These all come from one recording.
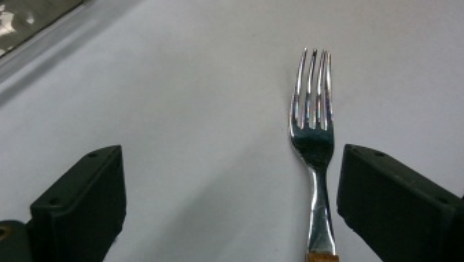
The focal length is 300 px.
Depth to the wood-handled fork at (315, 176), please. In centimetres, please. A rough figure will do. Roughly 15 cm
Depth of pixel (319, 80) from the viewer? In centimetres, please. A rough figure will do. Roughly 18 cm
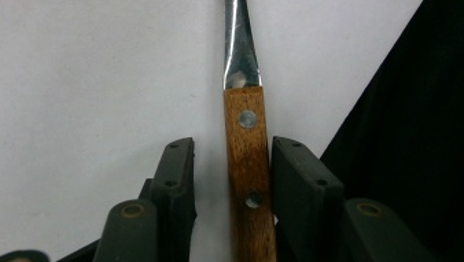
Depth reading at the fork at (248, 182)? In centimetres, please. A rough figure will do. Roughly 9 cm
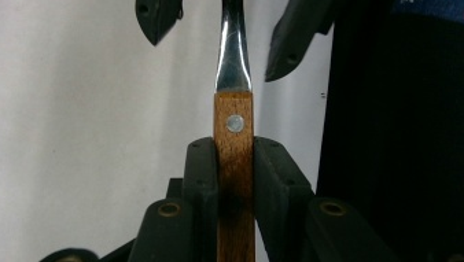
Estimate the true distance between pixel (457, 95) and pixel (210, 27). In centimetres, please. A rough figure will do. Roughly 14 cm
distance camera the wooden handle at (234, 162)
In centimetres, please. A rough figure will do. Roughly 9 cm
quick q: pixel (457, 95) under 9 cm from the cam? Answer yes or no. No
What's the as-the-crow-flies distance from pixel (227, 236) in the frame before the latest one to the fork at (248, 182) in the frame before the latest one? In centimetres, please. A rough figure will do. Roughly 3 cm
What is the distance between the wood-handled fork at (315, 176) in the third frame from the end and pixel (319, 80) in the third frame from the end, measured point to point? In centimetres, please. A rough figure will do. Roughly 6 cm
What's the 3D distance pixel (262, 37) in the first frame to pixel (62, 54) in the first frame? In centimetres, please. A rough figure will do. Roughly 12 cm
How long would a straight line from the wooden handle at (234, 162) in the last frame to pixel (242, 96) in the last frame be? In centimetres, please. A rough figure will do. Roughly 2 cm
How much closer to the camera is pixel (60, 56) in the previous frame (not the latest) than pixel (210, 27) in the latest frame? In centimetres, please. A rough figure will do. 6 cm
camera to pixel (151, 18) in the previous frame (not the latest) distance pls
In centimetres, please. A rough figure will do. Roughly 11 cm
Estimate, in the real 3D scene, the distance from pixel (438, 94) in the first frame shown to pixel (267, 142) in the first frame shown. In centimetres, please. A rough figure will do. Roughly 11 cm
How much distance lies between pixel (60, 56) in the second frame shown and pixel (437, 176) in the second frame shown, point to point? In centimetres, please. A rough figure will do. Roughly 17 cm
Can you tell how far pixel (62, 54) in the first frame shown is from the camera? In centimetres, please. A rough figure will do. Roughly 17 cm
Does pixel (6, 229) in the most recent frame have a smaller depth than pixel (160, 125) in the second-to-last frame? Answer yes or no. No
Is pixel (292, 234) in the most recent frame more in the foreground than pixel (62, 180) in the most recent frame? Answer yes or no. Yes
